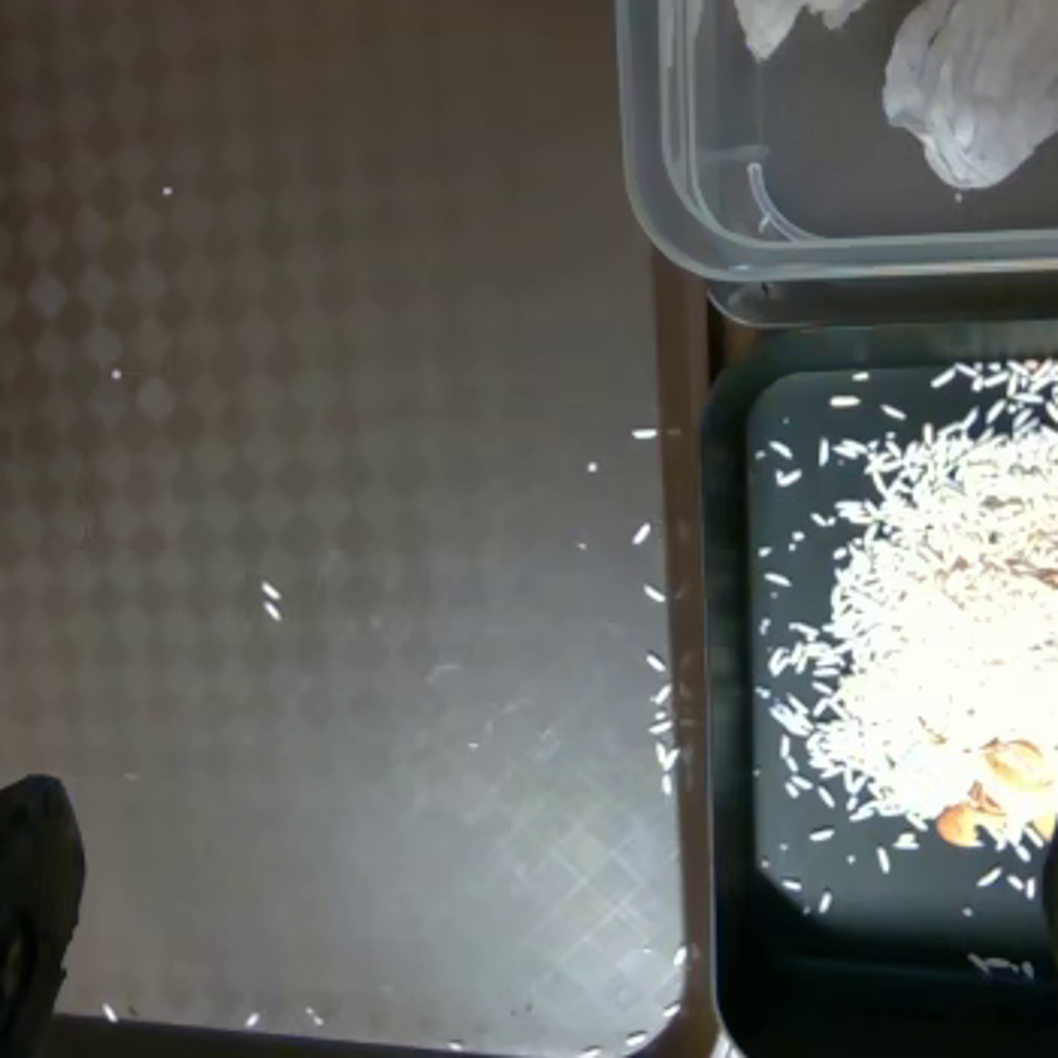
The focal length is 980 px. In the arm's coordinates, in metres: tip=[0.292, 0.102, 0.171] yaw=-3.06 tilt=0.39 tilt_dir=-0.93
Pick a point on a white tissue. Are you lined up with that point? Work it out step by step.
White tissue: pixel (1005, 55)
Where the gripper would land: (694, 577)
Offset right in the picture: about 0.070 m
Offset up in the picture: about 0.127 m
Picture right, in the arm's axes = (cos(yaw), sin(yaw)) = (cos(-3.06), sin(-3.06)) = (-0.997, -0.082)
Picture up, in the arm's axes = (-sin(yaw), cos(yaw)) = (0.082, -0.997)
Move = offset right * picture right + offset up * picture up = 0.070 * (-0.997, -0.082) + 0.127 * (0.082, -0.997) = (-0.059, -0.132) m
Goal = tip + move = (0.292, 0.102) + (-0.059, -0.132) = (0.233, -0.030) m
Length of the move = sqrt((-0.059)^2 + (-0.132)^2) = 0.145 m
Lined up (within 0.02 m)? 0.145 >= 0.02, so no
